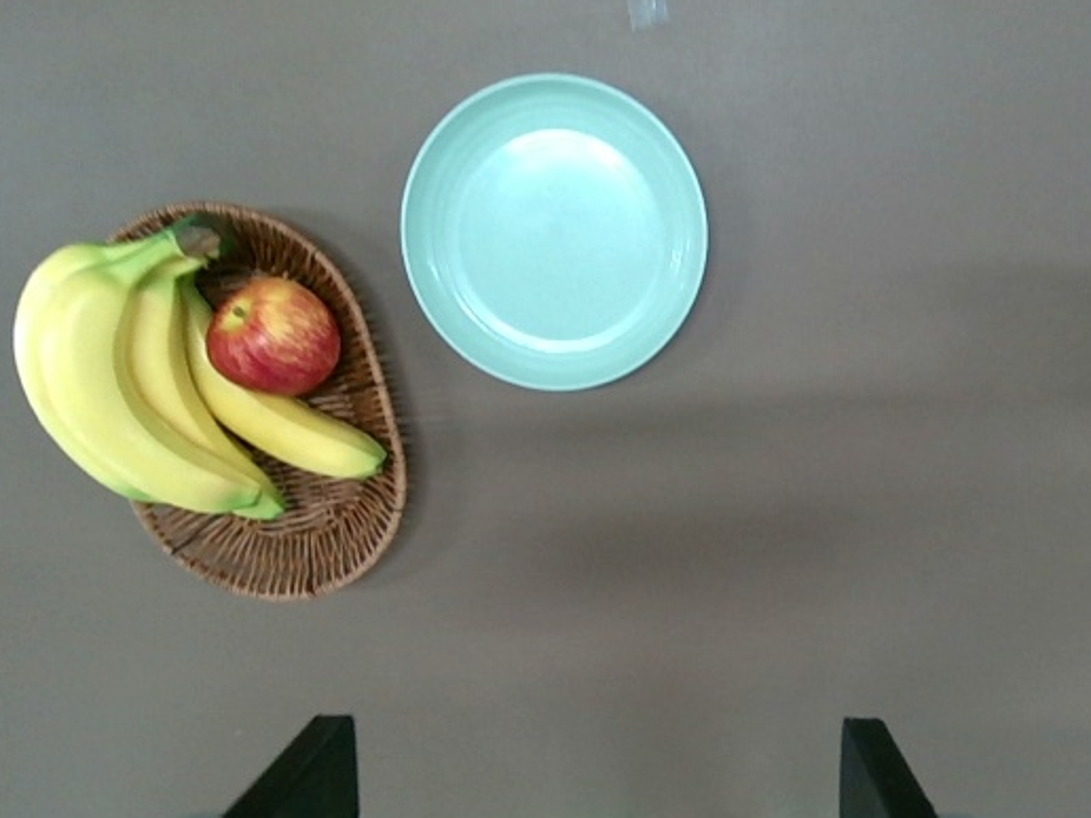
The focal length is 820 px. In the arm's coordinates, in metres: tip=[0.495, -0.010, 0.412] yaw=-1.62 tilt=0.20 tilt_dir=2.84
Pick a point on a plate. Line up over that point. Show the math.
Plate: at (555, 220)
Going straight down, the gripper lands at: (667, 350)
Offset right in the image ≈ -0.073 m
Offset up in the image ≈ 0.087 m
Image right, in the arm's axes = (cos(yaw), sin(yaw)) = (cos(-1.62), sin(-1.62)) = (-0.049, -0.999)
Image up, in the arm's axes = (-sin(yaw), cos(yaw)) = (0.999, -0.049)
Move = offset right × image right + offset up × image up = -0.073 × (-0.049, -0.999) + 0.087 × (0.999, -0.049) = (0.090, 0.069) m
Goal = tip + move = (0.495, -0.010) + (0.090, 0.069) = (0.585, 0.059) m
Length of the move = √(0.090² + 0.069²) = 0.113 m
Already lined up (within 0.02 m)? 0.113 ≥ 0.02, so no
